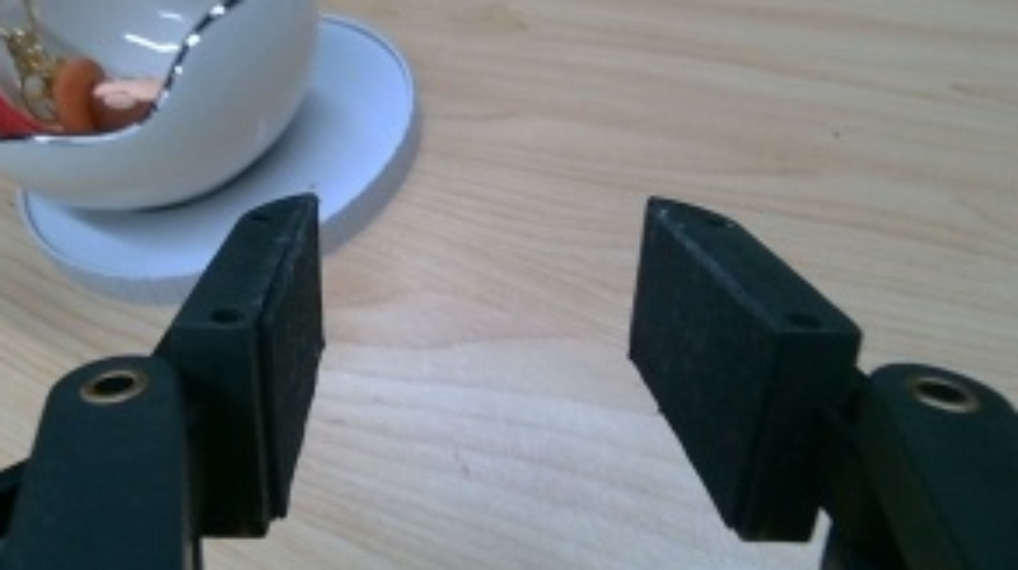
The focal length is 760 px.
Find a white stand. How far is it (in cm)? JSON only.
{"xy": [351, 134], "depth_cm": 30.1}
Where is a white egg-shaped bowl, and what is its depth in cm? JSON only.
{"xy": [211, 99], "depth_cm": 23.6}
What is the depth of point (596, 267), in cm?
25.5
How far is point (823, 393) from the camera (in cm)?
7.3
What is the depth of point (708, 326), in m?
0.084
